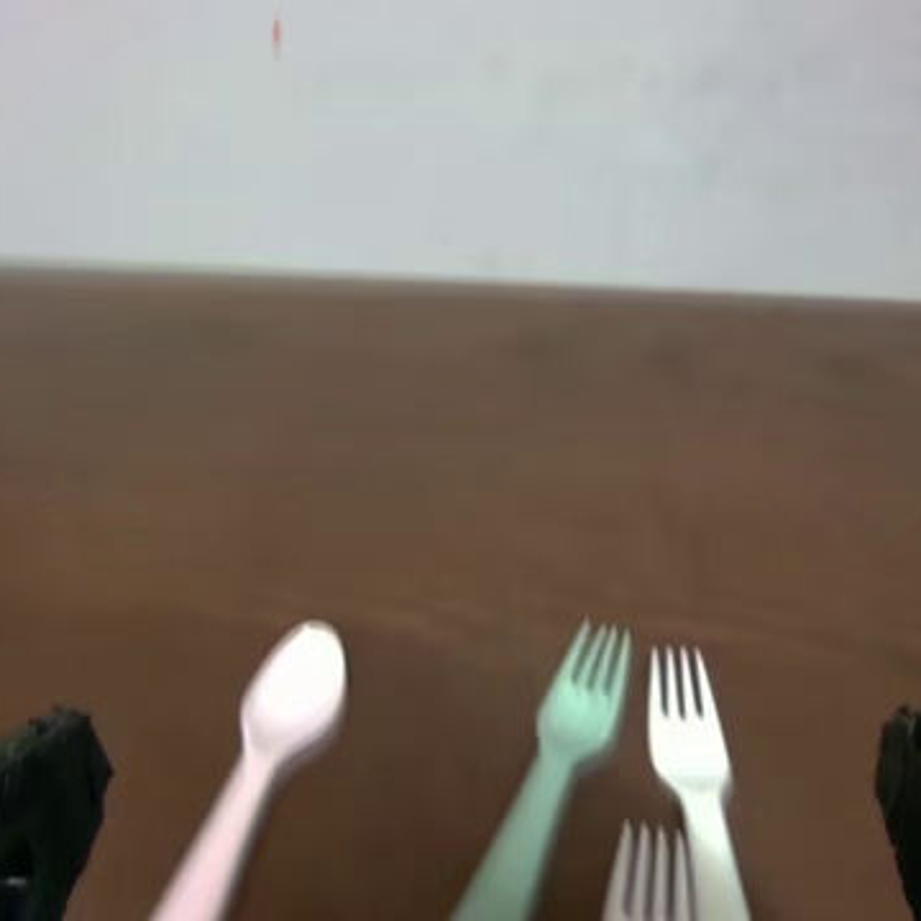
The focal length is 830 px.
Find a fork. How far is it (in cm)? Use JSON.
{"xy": [684, 717], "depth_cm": 29.1}
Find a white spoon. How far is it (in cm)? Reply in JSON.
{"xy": [298, 692], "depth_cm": 29.8}
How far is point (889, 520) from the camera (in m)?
0.388
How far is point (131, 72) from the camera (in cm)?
54.9
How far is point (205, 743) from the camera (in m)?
0.287
